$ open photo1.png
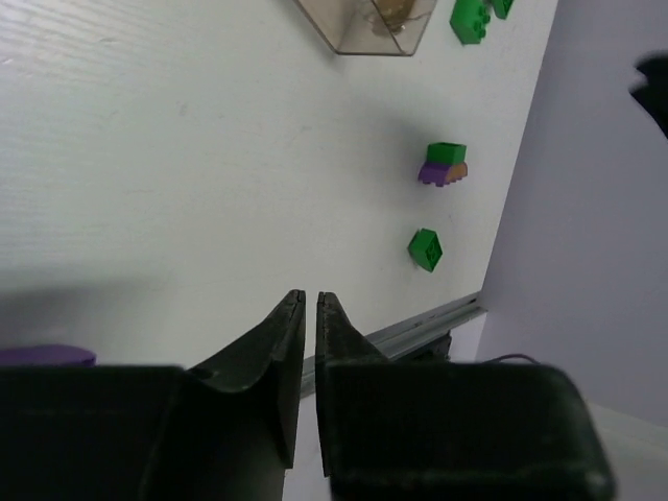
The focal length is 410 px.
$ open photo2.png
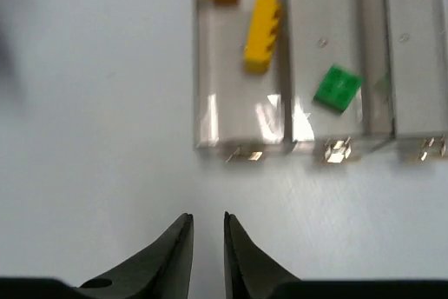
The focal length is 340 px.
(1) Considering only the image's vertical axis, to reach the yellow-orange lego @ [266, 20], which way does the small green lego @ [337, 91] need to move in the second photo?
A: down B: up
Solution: B: up
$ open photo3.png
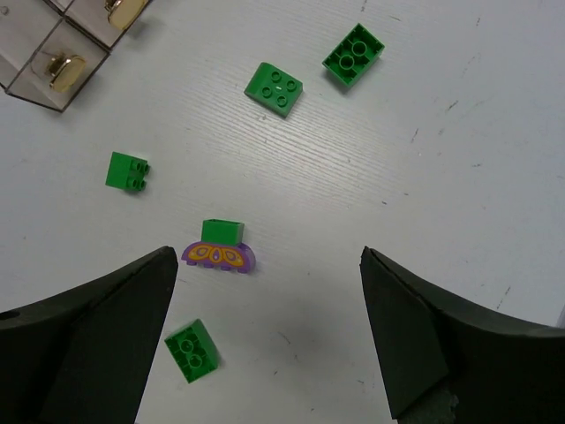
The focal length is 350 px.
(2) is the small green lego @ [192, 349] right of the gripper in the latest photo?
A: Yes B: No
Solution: B: No
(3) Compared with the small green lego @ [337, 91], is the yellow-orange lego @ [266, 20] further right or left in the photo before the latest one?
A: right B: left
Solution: B: left
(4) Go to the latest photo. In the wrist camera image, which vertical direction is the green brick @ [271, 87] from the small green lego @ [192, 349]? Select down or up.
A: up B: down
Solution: A: up
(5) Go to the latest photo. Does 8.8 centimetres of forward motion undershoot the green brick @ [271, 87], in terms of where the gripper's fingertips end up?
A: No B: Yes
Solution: B: Yes
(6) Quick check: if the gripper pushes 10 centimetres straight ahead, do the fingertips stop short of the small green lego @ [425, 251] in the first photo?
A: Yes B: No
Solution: A: Yes
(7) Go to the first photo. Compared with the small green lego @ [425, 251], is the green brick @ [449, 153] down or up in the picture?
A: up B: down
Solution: A: up
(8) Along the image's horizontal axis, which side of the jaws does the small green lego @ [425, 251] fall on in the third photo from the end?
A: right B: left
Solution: A: right
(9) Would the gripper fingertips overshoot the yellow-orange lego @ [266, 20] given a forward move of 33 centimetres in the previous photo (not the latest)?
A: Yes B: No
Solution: A: Yes
